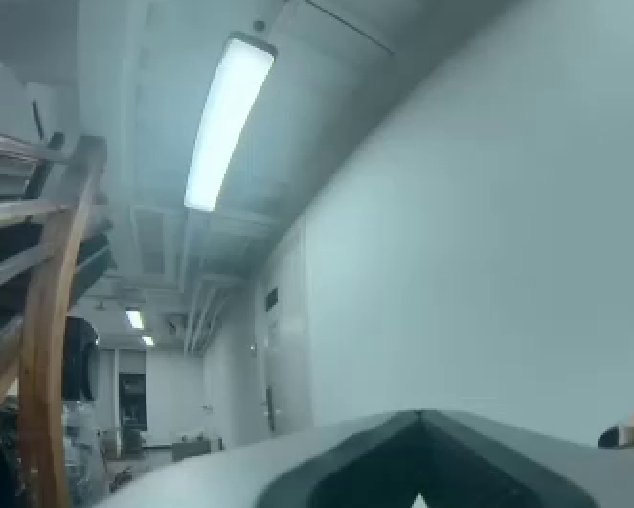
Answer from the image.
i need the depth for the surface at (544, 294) Roughly 0.45m
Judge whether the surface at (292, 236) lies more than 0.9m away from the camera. Yes
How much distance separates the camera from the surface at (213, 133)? Roughly 1.24m
